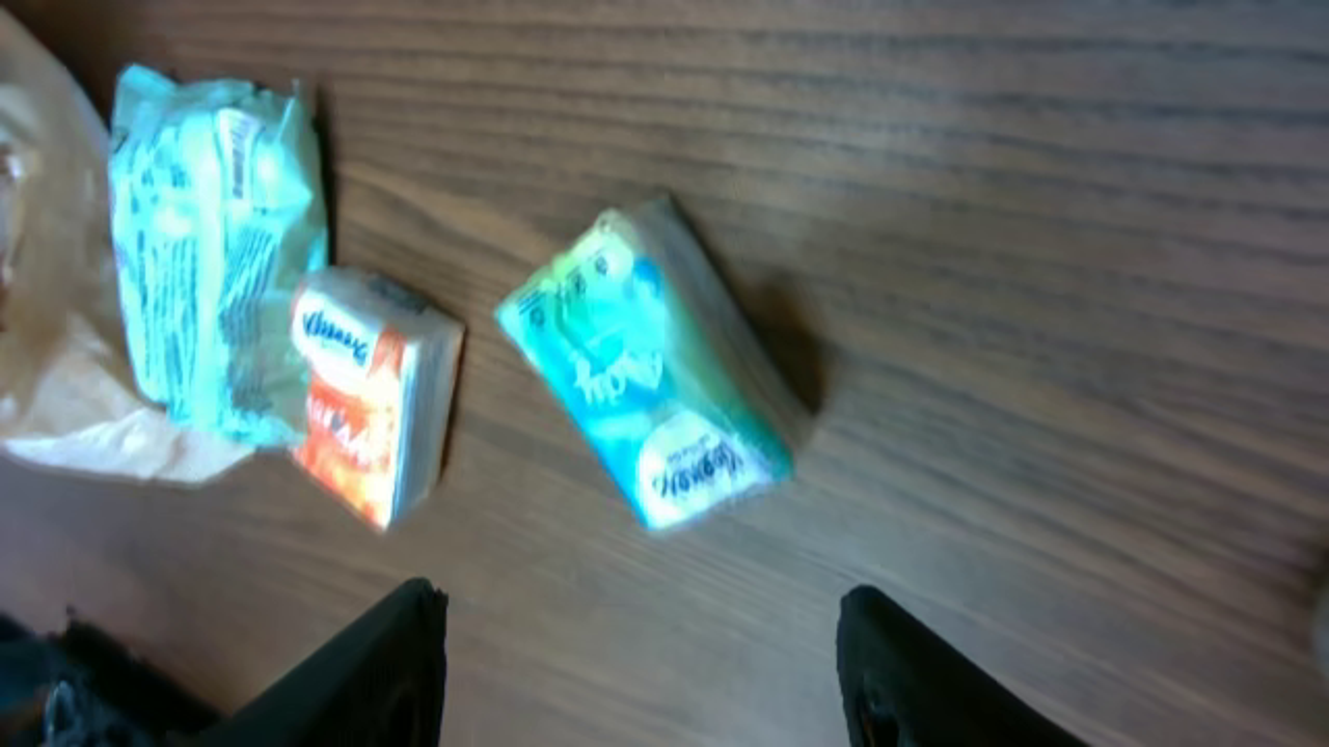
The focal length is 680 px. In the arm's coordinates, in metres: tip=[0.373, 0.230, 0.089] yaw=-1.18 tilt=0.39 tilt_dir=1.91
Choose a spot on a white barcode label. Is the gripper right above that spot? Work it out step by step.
White barcode label: pixel (237, 125)
Where the gripper would land: (778, 408)
Error right in the image ~ -0.169 m
Error up in the image ~ 0.057 m
Image right, in the arm's axes = (cos(yaw), sin(yaw)) = (cos(-1.18), sin(-1.18)) = (0.381, -0.925)
Image up, in the arm's axes = (-sin(yaw), cos(yaw)) = (0.925, 0.381)
Move = error right * image right + error up * image up = -0.169 * (0.381, -0.925) + 0.057 * (0.925, 0.381) = (-0.012, 0.178) m
Target = tip + move = (0.373, 0.230) + (-0.012, 0.178) = (0.361, 0.408) m
Length of the move = sqrt((-0.012)**2 + 0.178**2) = 0.178 m
Lined up (within 0.02 m)? 0.178 >= 0.02, so no
